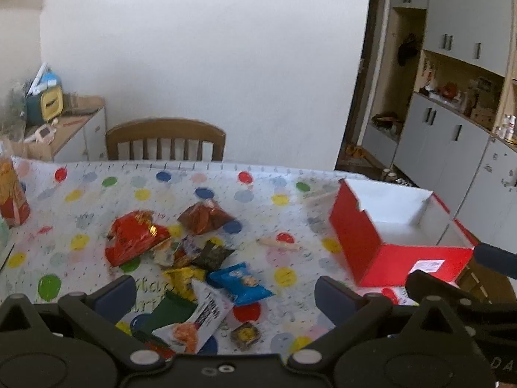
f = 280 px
Which horizontal direction does the small square sweet at (245, 334) take toward the red bag at (134, 239) in this image, right or left?
A) left
B) right
=> A
In the photo, does the polka-dot cloth at (263, 187) lie right or left of the orange drink bottle at (7, 191)?
A) right
B) left
=> A
To get the brown bag at (205, 216) to the small square sweet at (245, 334), which way does it have to go in the frame: down or up?
A) up
B) down
=> B
If the gripper fingers can only open to 100 millimetres, is the brown bag at (205, 216) too wide to fit between them?
A) Yes
B) No
=> B
which way does the small square sweet at (245, 334) move in the image to get to the red bag at (134, 239), up or down?
A) down
B) up
=> B
Would a person carrying the red bag at (134, 239) over to the blue packet at (242, 283) have to move it toward the right or the left side of the photo?
A) right
B) left
=> A
Within the camera frame, is the blue packet at (242, 283) situated up or down from the brown bag at (205, 216)?
A) down
B) up
=> A
